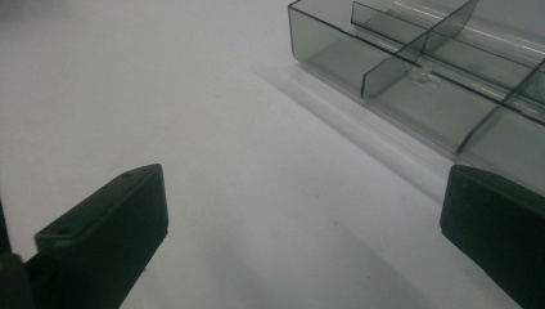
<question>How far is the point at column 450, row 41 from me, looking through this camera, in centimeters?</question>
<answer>about 19.9 centimeters</answer>
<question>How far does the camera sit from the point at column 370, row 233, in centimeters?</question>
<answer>about 12.6 centimeters</answer>
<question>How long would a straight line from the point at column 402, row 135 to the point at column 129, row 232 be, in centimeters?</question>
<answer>about 14.4 centimeters</answer>
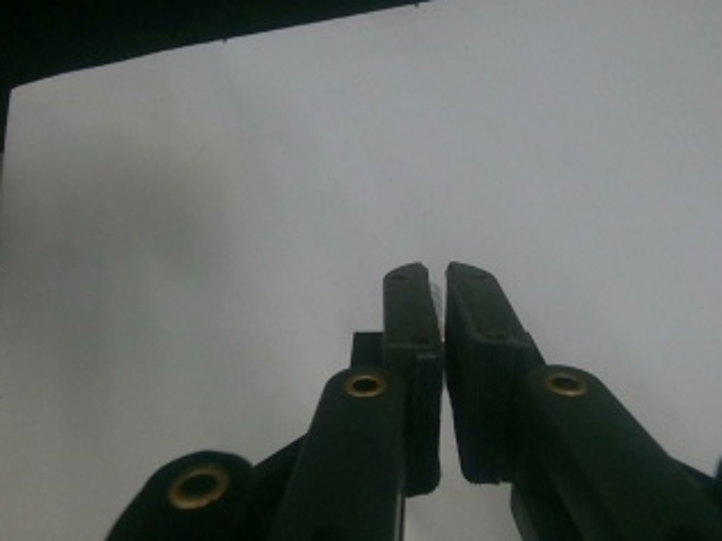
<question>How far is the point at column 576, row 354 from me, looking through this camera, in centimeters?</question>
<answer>about 17.7 centimeters</answer>
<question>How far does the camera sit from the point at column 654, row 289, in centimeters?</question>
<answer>about 19.1 centimeters</answer>
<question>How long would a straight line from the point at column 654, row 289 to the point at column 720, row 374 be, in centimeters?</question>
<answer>about 3.8 centimeters</answer>
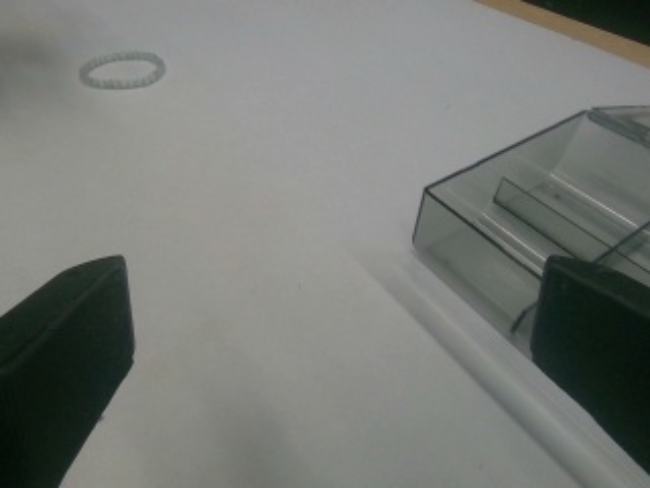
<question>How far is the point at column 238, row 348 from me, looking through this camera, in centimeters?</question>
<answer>about 18.9 centimeters</answer>
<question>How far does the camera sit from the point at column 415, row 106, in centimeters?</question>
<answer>about 33.3 centimeters</answer>
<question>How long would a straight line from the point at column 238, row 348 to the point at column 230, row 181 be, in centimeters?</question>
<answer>about 11.3 centimeters</answer>
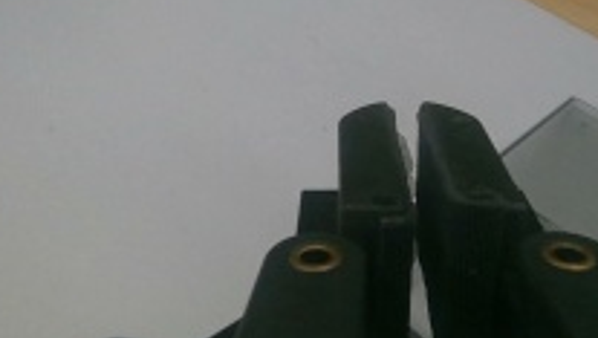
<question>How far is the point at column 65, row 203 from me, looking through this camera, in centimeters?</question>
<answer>about 31.6 centimeters</answer>
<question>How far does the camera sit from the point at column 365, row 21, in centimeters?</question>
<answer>about 40.3 centimeters</answer>
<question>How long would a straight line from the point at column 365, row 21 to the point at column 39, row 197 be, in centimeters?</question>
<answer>about 22.0 centimeters</answer>
